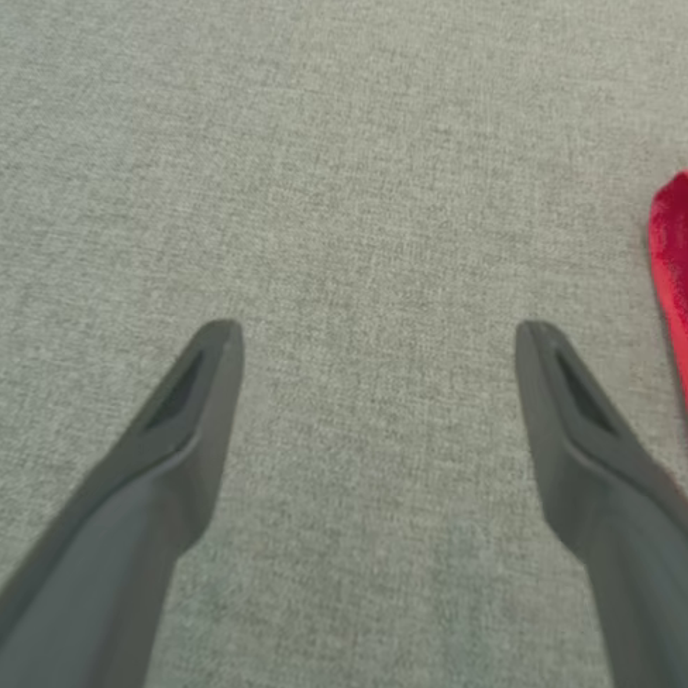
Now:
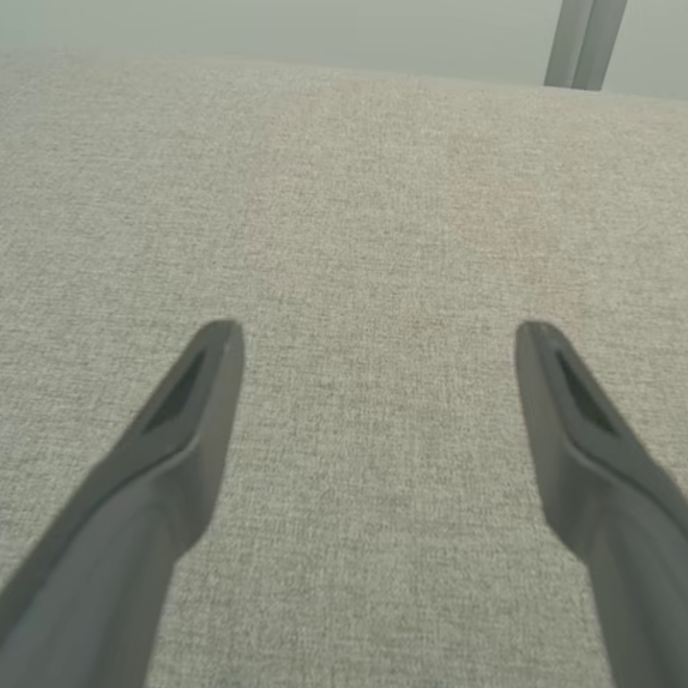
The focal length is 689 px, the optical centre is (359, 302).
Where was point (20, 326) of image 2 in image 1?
[125, 51]
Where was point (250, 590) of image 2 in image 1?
[367, 298]
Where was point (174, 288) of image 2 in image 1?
[282, 32]
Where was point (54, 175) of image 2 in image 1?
out of view
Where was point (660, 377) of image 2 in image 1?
out of view
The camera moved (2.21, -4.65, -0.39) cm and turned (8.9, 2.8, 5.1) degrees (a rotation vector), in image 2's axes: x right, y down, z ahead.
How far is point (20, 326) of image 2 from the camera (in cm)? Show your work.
Same point in image 1: (125, 51)
Lens distortion: small
Corrected for the turn = (125, 51) rotated by (-8.9, -2.8, -5.1) degrees = (81, 185)
Parallax in y = 185 - 326 = -141 px
Pixels from centre = 185 - 302 = -117 px
Depth = (focal length * move down - pixels from centre * move ahead) / parallax = (689 * (-4.65) - (-117) * (-0.39)) / (-141) = (-3203.85 - 45.63) / (-141) = -3249.48 / (-141) = 23.0 cm
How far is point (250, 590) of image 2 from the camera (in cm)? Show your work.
Same point in image 1: (367, 298)
Lens distortion: small
Corrected for the turn = (367, 298) rotated by (-8.9, -2.8, -5.1) degrees = (338, 407)
Parallax in y = 407 - 590 = -183 px
Pixels from centre = 407 - 302 = 105 px
Depth = (focal length * move down - pixels from centre * move ahead) / parallax = (689 * (-4.65) - 105 * (-0.39)) / (-183) = (-3203.85 - (-40.95)) / (-183) = -3162.9 / (-183) = 17.3 cm
